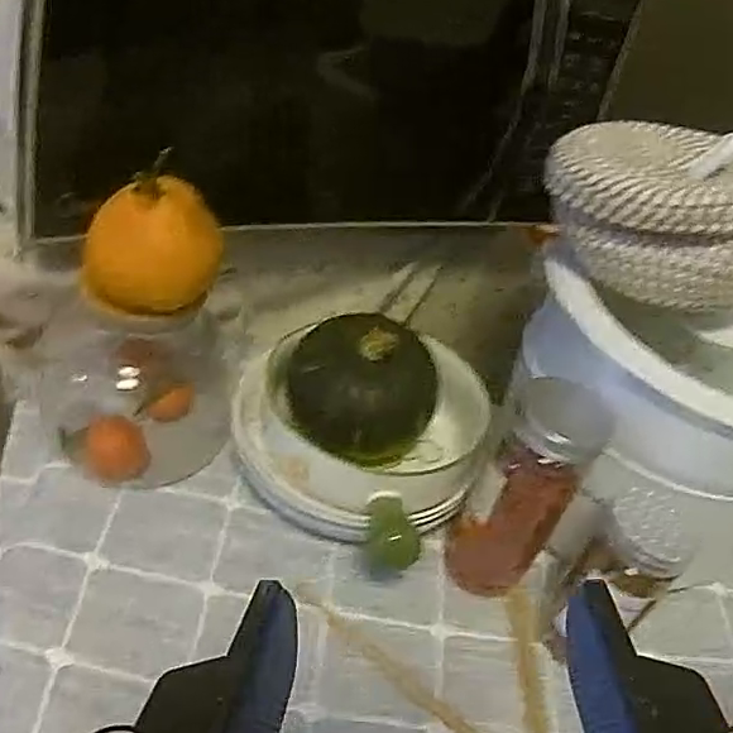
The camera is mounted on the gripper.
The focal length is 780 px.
A straight line from the green squash @ (357, 375) to the microwave @ (321, 44) would be 0.220 m long.
The real-world width of the green squash is close to 0.100 m.
Relative to the camera, the green squash sits at a depth of 0.485 m.
